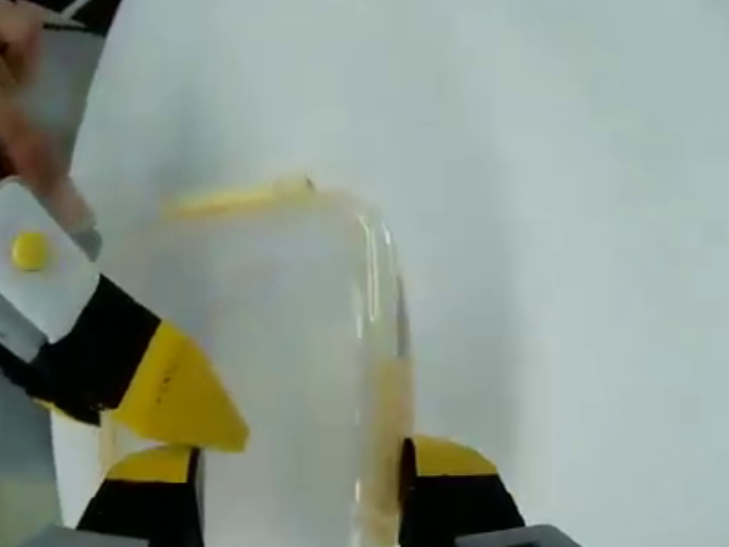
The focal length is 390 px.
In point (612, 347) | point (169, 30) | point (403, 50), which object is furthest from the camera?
point (169, 30)

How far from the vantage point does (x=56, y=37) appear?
24.0 centimetres

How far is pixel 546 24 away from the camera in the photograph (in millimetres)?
203

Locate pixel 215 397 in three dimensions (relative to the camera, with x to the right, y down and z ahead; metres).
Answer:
(-0.036, 0.032, 0.089)

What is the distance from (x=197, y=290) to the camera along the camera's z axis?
0.21 meters

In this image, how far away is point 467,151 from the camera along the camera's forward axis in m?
0.20

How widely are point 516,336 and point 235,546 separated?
19.0 cm

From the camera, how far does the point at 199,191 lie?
0.719 ft

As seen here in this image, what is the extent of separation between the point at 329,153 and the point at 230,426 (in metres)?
0.16

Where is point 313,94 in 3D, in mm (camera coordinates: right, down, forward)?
(-28, -109, 217)

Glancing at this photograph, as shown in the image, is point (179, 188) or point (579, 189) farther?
point (179, 188)

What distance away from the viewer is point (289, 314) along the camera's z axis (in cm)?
19.5

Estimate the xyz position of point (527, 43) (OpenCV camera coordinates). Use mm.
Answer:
(112, -143, 203)

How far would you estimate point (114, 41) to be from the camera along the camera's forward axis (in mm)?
275

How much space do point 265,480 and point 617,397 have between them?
18.8 centimetres

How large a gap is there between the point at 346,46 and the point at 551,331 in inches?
8.08

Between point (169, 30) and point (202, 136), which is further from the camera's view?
point (169, 30)

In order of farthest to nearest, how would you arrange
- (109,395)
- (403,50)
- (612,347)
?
(403,50) → (612,347) → (109,395)

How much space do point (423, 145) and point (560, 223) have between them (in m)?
0.08

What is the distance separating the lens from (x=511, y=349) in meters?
0.18

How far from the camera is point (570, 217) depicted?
182mm

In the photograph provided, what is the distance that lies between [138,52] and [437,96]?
263mm
